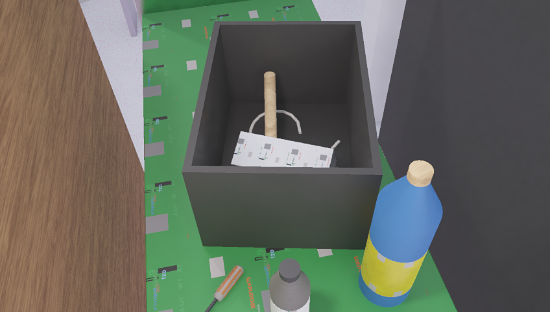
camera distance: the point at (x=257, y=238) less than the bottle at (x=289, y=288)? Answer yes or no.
No.
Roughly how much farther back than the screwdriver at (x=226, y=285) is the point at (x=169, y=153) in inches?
Estimated 8.9 in.
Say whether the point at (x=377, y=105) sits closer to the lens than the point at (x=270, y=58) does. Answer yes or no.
No.
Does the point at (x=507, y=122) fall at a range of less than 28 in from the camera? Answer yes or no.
No.
